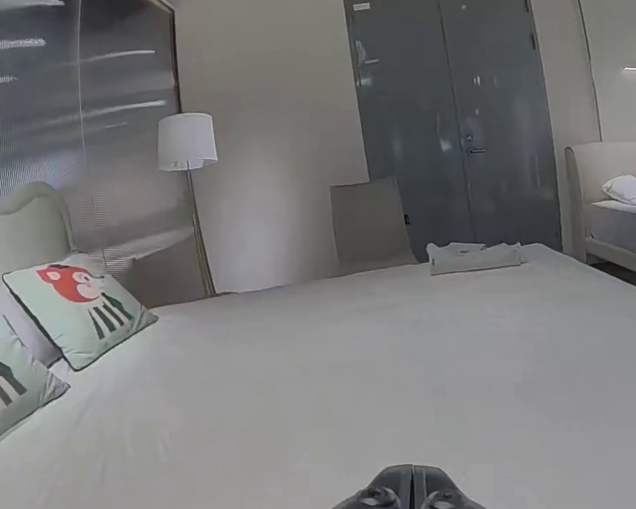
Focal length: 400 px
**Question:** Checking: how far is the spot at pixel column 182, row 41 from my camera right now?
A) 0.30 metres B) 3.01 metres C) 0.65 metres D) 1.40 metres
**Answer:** B

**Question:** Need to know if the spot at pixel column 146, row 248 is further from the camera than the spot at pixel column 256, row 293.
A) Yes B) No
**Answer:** A

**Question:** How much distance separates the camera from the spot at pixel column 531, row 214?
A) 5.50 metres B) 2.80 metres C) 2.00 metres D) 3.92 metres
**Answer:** B

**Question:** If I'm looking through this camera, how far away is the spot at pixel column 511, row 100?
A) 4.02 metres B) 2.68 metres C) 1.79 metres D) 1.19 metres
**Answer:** B

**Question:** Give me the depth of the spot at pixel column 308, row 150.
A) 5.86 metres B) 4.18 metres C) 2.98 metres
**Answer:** C

